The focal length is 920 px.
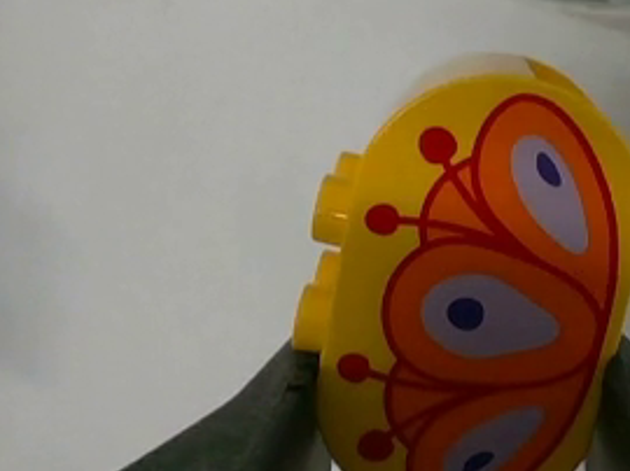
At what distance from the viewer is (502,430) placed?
0.403ft

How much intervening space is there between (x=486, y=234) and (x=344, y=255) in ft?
0.062

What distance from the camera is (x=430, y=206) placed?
117 millimetres

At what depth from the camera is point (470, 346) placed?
4.71 inches

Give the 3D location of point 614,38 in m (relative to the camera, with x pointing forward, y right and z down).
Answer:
(0.233, 0.079, -0.052)

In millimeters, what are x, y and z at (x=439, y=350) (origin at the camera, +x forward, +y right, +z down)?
(120, 17, 15)

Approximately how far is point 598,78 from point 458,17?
5.0 cm

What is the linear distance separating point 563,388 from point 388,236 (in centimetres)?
3.1

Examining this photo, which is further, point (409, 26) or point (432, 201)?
point (409, 26)

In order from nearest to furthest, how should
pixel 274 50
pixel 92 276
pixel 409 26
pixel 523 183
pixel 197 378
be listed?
pixel 523 183 → pixel 409 26 → pixel 274 50 → pixel 197 378 → pixel 92 276

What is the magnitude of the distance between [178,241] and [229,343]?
45 mm

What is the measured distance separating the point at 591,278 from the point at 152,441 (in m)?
0.280

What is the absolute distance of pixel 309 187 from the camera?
0.310 meters

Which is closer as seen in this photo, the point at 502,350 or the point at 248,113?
the point at 502,350

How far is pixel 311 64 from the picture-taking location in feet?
1.007

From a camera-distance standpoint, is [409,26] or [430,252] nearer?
[430,252]

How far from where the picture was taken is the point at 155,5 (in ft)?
1.179

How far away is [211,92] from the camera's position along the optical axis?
340mm

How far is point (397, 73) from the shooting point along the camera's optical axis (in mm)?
283

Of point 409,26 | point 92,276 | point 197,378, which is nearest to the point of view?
point 409,26

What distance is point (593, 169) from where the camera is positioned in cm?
11.5

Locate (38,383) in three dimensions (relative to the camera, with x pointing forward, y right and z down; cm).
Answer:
(42.1, -11.7, 6.3)

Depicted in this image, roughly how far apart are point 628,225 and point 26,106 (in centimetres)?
34.9
